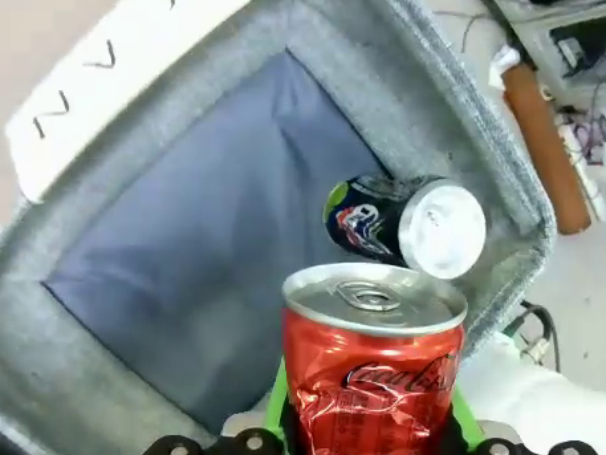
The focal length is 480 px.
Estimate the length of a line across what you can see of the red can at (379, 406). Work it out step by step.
Real span ≈ 4.0 cm
Endpoints: (295, 406), (448, 406)
Apparent span = 448 - 295 = 153 px
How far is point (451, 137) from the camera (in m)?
0.322
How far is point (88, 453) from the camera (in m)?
0.251
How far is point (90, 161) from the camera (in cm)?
25.3
